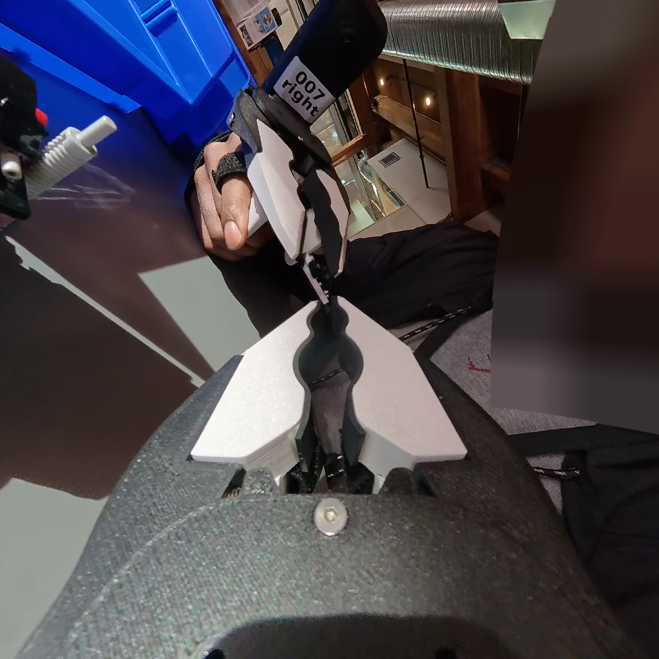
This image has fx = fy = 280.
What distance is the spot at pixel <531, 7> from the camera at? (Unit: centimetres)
150

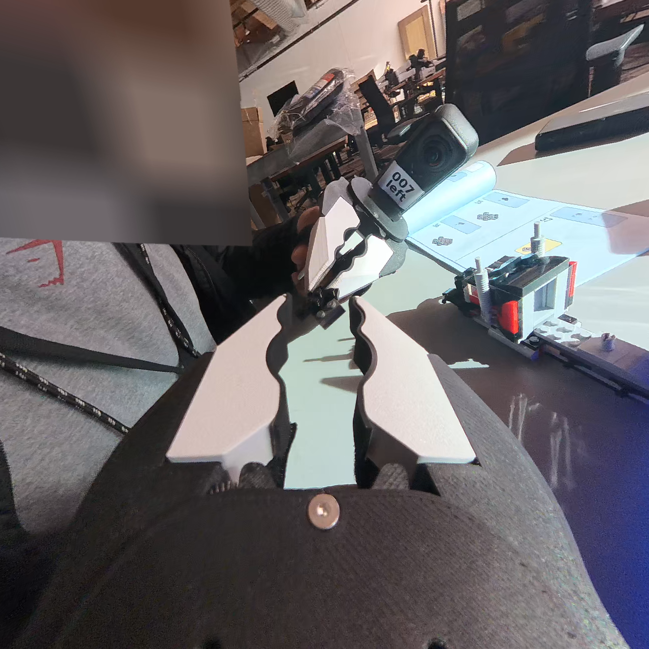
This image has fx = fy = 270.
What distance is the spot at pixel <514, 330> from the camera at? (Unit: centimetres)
16

